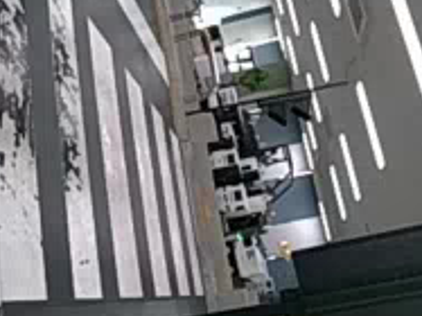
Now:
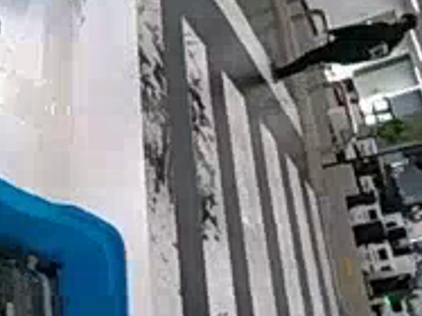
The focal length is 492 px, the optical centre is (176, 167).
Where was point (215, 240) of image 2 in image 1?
[77, 190]
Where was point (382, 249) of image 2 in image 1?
[238, 190]
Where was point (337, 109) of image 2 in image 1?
[202, 57]
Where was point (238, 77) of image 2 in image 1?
[104, 24]
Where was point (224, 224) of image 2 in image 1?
[86, 174]
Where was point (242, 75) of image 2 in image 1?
[109, 21]
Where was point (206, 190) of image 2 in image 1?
[68, 141]
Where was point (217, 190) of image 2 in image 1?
[80, 141]
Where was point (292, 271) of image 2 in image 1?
[153, 215]
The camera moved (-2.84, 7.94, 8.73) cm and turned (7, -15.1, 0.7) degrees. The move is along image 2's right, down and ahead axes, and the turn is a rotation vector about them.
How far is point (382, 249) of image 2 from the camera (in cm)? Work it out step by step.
Same point in image 1: (238, 190)
Lens distortion: small
With the camera's turn undone = (238, 190) rotated by (-7, 15.1, -0.7) degrees = (380, 254)
Parallax in y = 254 - 249 = 5 px, too small to triangulate
Estimated depth ~ 901.6 cm
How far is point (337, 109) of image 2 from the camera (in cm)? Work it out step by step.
Same point in image 1: (202, 57)
Lens distortion: small
With the camera's turn undone = (202, 57) rotated by (-7, 15.1, -0.7) degrees = (334, 114)
Parallax in y = 114 - 109 = 5 px, too small to triangulate
Estimated depth ~ 785.1 cm
